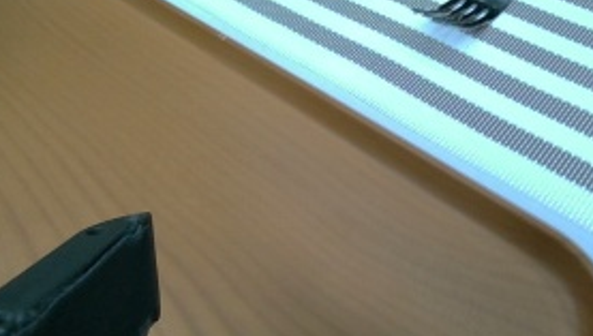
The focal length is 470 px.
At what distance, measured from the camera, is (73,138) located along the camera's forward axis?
211 mm

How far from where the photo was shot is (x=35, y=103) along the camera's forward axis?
22.8 centimetres

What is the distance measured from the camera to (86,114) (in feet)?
0.714

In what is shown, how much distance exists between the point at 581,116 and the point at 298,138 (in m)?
0.112

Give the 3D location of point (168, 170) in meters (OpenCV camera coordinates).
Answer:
(-0.051, 0.001, 0.191)

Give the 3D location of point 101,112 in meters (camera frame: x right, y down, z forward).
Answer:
(-0.086, -0.024, 0.216)

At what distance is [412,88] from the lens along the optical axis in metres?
0.198

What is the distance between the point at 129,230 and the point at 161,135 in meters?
0.124

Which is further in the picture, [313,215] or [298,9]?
[298,9]

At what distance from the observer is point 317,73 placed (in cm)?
21.1

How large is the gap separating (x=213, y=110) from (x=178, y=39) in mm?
53

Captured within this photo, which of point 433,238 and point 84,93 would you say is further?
point 84,93

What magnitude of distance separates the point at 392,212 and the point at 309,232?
3.0cm

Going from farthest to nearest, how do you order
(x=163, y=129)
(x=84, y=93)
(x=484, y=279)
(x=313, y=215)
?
(x=84, y=93) → (x=163, y=129) → (x=313, y=215) → (x=484, y=279)

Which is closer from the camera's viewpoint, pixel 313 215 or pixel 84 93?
pixel 313 215

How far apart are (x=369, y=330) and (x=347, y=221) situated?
3.9 centimetres

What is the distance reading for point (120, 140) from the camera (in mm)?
205

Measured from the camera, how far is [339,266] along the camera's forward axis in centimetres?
15.5

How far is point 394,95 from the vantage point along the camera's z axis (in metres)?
0.197

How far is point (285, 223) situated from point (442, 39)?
0.115m

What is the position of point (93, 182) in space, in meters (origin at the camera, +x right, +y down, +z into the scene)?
(-0.082, 0.006, 0.195)

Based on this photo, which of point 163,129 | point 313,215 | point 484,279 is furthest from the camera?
point 163,129

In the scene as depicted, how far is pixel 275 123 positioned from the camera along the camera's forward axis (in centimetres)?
19.5
